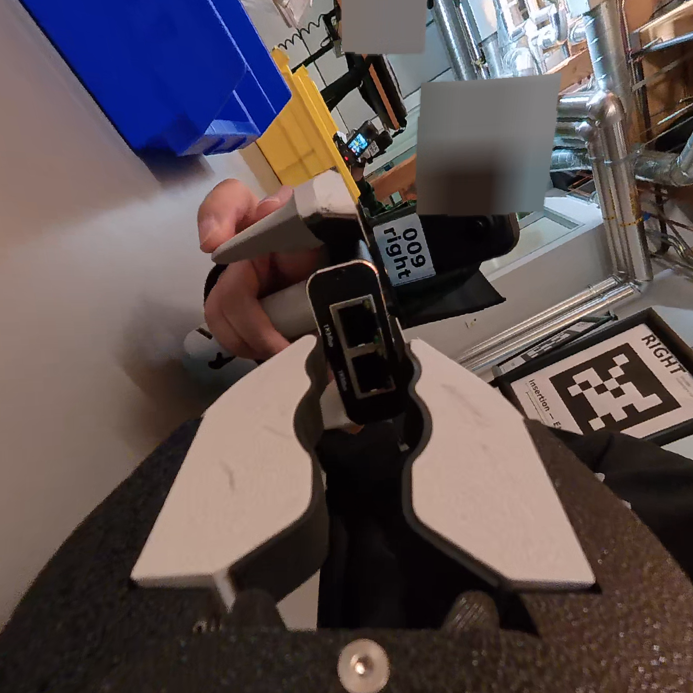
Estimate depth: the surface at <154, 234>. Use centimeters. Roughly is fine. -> 29 centimeters
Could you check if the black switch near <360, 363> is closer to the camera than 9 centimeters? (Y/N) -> N
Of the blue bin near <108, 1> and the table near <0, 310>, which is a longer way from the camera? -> The blue bin
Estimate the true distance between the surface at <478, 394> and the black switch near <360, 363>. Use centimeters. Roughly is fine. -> 4 centimeters
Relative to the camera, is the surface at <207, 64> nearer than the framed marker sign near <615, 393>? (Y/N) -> Y
